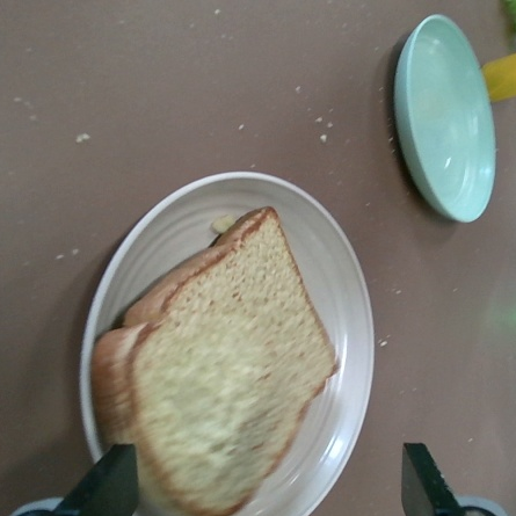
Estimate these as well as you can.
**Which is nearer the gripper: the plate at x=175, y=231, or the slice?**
The answer is the slice.

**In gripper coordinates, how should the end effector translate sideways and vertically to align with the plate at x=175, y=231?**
Move 5.0 cm left and 8.2 cm up.

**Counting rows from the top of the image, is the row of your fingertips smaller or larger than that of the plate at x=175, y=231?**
The row number is larger for the fingertips.

